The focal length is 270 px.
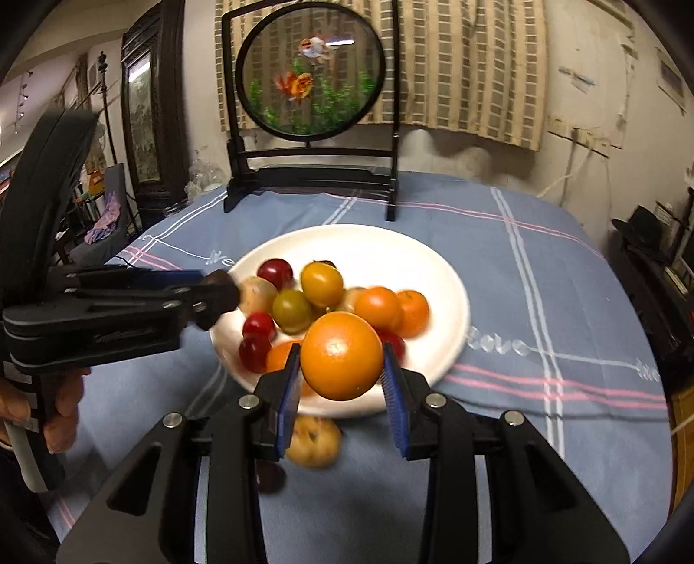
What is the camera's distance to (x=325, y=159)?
1.11 m

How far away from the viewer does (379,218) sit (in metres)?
0.46

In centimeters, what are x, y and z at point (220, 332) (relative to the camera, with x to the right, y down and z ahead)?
(-11.6, 4.6, 22.9)

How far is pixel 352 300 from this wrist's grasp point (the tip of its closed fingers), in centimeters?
11.4

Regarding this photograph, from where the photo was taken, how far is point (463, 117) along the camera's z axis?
782 millimetres

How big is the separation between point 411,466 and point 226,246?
37.5 centimetres

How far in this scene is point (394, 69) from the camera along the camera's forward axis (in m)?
0.34

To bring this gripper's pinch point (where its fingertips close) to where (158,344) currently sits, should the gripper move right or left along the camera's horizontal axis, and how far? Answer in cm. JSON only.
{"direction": "left", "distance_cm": 7.4}

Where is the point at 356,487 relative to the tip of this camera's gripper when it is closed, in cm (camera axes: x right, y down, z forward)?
(0.8, 10.6, 1.7)

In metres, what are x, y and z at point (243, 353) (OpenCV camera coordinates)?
(-0.082, 0.058, 0.202)

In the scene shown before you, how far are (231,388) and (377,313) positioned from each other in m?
0.14

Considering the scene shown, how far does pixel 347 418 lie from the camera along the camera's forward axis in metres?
0.19

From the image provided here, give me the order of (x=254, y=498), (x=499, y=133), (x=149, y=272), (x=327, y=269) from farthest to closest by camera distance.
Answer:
1. (x=499, y=133)
2. (x=327, y=269)
3. (x=149, y=272)
4. (x=254, y=498)

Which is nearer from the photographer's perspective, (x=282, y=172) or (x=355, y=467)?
(x=355, y=467)

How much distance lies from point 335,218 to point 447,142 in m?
0.78

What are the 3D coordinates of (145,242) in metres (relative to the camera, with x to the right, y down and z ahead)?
(-0.375, -0.077, 0.400)

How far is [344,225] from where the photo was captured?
353 millimetres

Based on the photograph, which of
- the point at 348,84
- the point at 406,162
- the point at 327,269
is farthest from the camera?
the point at 406,162

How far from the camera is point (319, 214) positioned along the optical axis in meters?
0.46

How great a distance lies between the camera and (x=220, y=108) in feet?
3.38

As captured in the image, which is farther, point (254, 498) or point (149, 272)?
point (149, 272)

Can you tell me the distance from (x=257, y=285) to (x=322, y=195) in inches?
12.90

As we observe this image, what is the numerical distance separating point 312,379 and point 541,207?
61.2cm

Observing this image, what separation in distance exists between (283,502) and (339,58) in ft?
1.93

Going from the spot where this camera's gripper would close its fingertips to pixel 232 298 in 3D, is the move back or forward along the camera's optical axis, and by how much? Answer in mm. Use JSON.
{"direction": "forward", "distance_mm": 30}

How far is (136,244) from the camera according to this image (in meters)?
0.39

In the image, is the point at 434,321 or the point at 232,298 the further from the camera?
the point at 434,321
